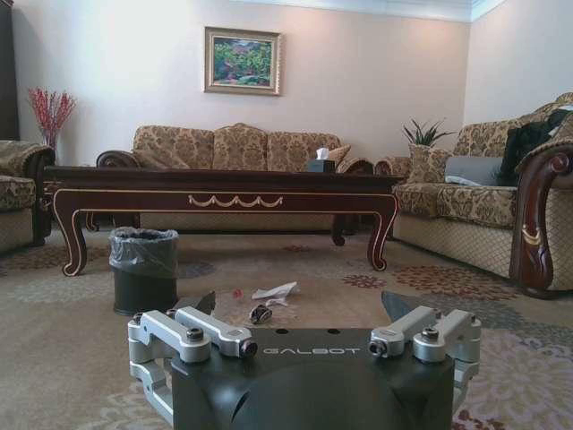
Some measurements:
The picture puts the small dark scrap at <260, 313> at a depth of 1.12 meters.
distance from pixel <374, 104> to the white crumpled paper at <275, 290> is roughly 3.12 meters
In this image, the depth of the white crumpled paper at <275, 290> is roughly 1.37 meters.
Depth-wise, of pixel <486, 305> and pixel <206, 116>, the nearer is pixel <486, 305>.
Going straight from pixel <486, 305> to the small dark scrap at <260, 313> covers 0.90 meters.
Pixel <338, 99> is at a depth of 3.81 meters.
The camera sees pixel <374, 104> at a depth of 3.87 meters.
